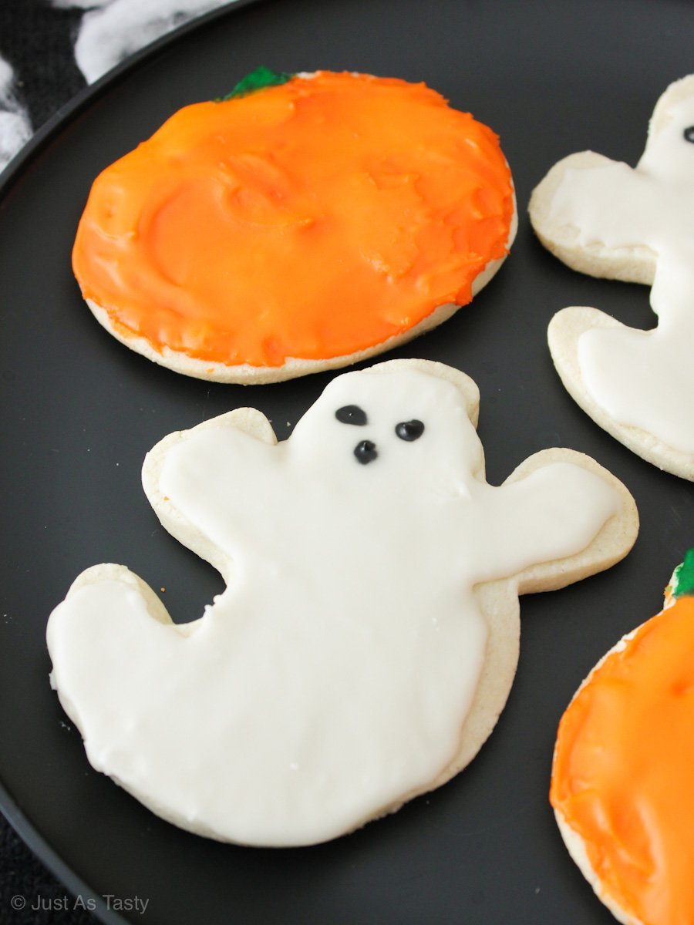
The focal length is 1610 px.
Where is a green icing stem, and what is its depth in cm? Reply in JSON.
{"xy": [257, 82], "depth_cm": 28.7}
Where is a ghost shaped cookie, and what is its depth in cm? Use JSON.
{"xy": [325, 606], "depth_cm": 23.7}
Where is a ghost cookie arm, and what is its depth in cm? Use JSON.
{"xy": [559, 521], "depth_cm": 24.6}
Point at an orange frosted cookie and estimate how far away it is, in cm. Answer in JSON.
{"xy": [294, 225], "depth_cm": 26.7}
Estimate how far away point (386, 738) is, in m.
0.229
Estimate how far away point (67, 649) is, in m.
0.235
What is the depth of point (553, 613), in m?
0.249
